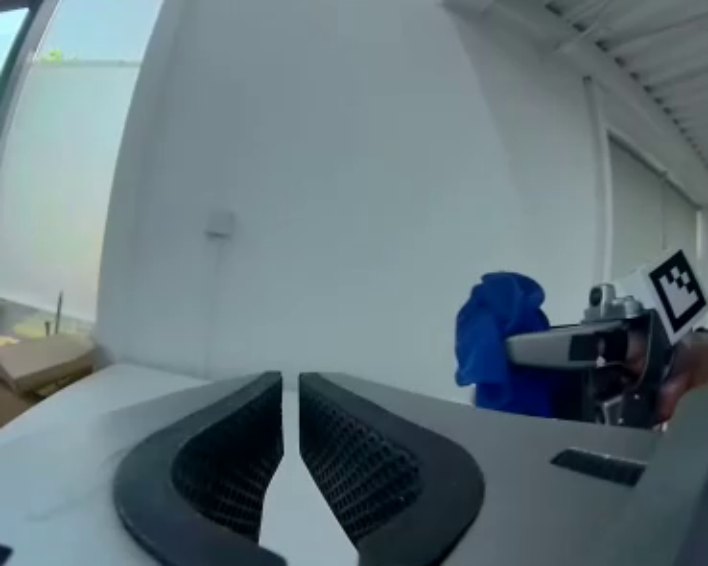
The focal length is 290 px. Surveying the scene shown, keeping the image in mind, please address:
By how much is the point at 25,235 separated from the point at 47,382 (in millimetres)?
949

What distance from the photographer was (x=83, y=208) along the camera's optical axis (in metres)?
0.915

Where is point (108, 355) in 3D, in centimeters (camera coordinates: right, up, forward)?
(-77.9, -27.7, 74.3)

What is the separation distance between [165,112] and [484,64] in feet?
4.484

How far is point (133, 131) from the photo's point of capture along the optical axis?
66.9 centimetres

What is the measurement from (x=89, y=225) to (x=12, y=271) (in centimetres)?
54.3

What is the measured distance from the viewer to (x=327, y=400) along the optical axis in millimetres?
99

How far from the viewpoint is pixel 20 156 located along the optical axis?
74.2 centimetres

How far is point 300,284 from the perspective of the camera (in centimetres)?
93.9

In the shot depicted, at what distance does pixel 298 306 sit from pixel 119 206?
0.669 meters

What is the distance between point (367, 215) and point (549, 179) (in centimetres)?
98.8

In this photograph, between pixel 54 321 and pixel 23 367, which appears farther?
pixel 54 321

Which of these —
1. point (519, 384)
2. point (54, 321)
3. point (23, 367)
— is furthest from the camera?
point (54, 321)

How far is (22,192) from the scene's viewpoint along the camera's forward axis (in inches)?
30.84

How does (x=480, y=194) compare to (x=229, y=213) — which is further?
(x=480, y=194)

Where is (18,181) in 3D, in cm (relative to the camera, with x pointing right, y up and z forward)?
(-160.2, 43.2, 76.3)

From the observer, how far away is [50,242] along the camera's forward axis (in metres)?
0.884

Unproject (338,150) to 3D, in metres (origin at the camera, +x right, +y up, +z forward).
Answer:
(-0.040, 0.447, 0.925)

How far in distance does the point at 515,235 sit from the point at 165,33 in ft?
5.235

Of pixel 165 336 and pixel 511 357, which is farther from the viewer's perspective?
pixel 165 336

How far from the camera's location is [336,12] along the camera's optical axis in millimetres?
851

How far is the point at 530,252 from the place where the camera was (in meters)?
1.266

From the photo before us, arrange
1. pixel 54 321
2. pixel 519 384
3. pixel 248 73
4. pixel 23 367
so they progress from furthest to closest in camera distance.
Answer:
pixel 54 321 > pixel 248 73 > pixel 23 367 > pixel 519 384
